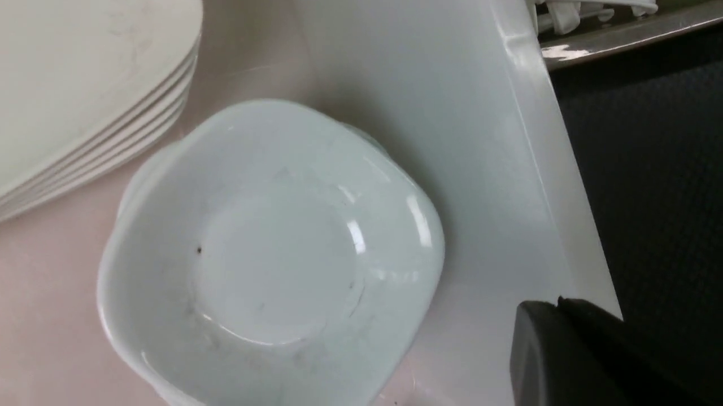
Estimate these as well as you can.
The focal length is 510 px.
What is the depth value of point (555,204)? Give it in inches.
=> The camera is 7.1 inches from point (555,204).
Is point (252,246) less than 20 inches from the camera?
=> yep
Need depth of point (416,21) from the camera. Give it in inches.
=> It's 8.3 inches away.
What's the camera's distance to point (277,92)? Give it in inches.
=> 11.3 inches.
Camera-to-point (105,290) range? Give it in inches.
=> Somewhere near 7.2 inches.
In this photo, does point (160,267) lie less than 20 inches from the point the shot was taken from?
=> yep
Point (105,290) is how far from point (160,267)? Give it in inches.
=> approx 0.9 inches
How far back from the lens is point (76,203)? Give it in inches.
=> 9.9 inches from the camera.
